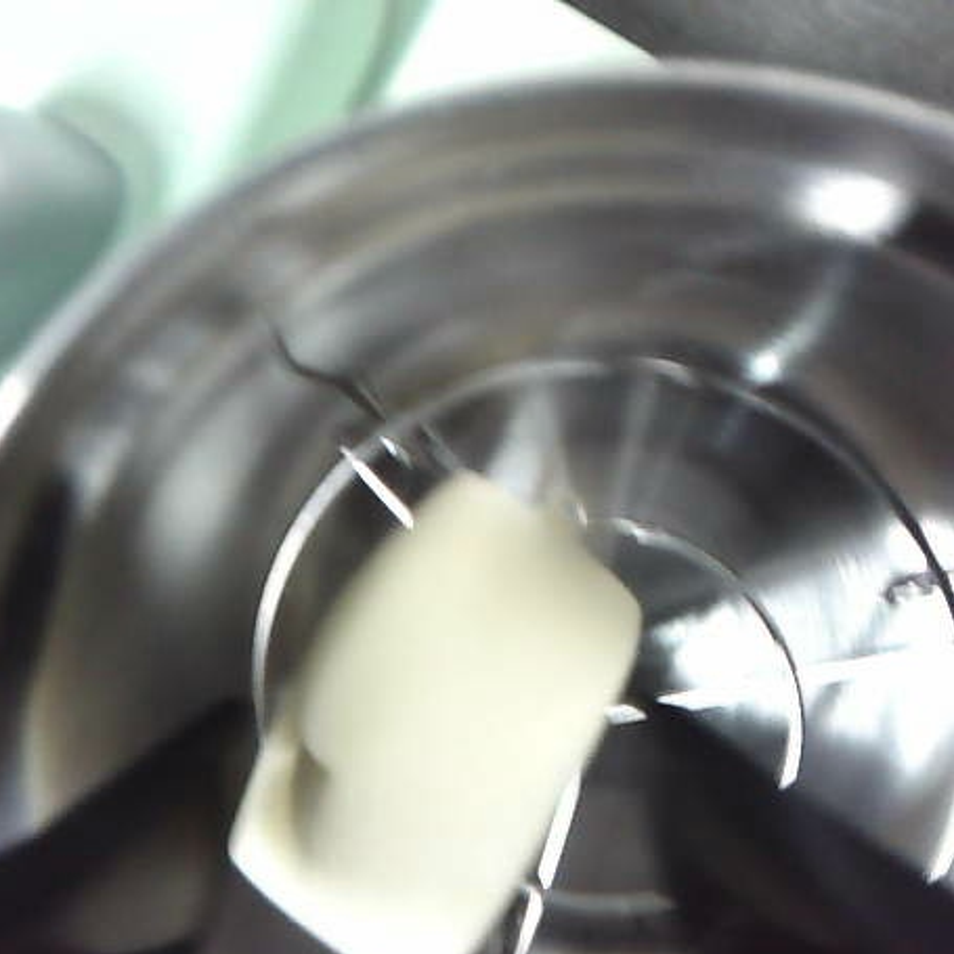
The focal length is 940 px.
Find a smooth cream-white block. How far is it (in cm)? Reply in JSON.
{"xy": [464, 669], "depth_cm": 11.5}
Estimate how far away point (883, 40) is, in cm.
20.1
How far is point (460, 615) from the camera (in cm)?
11.6
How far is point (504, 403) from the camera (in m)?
0.16
